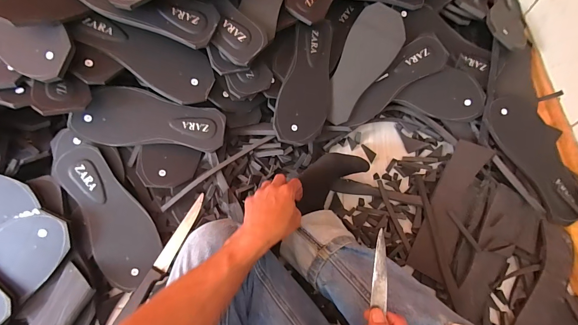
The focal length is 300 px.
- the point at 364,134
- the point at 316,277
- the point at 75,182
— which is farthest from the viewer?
the point at 364,134

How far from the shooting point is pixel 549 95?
2.035 ft

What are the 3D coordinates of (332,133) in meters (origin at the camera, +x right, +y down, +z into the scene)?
(0.087, -0.058, 0.603)

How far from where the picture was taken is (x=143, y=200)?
20.91 inches

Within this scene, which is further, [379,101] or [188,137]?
[379,101]

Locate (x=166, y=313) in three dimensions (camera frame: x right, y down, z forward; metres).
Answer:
(-0.121, 0.149, 0.294)

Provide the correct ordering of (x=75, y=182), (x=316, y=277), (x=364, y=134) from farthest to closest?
(x=364, y=134), (x=75, y=182), (x=316, y=277)

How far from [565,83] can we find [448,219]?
0.38 metres

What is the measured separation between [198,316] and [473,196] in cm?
50.8

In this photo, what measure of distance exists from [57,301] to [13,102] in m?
0.32

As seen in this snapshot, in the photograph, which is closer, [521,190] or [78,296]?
[78,296]

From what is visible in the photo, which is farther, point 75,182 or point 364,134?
point 364,134

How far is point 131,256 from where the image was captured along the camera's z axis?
0.50 meters

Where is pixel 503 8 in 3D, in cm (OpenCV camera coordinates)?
(47.1, -33.8, 65.4)

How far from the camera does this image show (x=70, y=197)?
49.7 centimetres

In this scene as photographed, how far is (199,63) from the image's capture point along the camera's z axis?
521 millimetres

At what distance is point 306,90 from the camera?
0.56m

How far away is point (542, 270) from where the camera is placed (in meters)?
0.51

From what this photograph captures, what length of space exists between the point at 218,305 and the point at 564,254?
0.57 metres

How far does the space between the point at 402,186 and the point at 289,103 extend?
0.909 ft

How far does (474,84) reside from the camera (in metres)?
0.58

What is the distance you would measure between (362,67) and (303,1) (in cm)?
16.5

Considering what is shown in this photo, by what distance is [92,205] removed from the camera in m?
0.49
